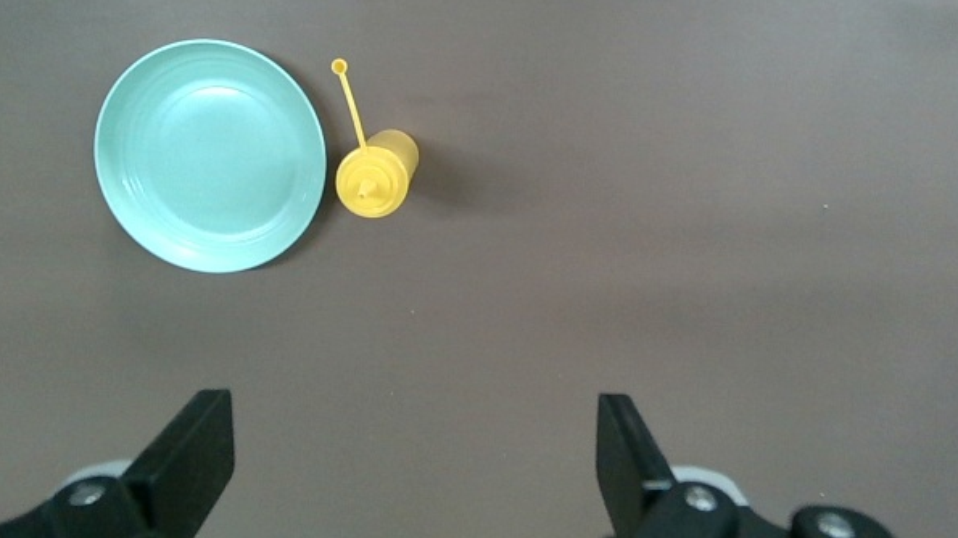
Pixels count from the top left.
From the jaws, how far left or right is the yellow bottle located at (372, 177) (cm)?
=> Left by 4.3cm.
